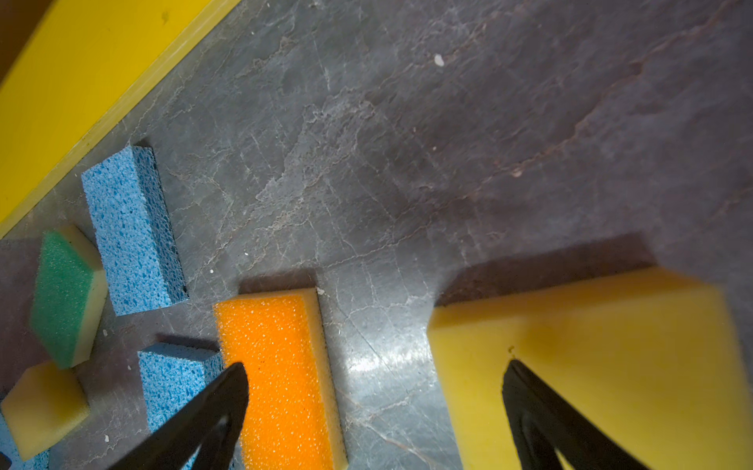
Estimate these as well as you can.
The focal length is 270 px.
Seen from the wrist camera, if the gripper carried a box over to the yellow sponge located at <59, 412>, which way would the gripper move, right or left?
Left
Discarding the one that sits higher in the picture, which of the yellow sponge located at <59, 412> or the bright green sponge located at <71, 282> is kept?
The yellow sponge
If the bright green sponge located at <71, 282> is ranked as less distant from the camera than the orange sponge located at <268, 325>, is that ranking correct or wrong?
Wrong
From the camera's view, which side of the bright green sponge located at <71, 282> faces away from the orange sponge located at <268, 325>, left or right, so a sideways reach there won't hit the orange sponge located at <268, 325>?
Left
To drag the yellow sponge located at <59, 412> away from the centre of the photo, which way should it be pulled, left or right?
Left
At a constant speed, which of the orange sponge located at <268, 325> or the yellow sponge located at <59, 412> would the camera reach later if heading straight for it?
The yellow sponge
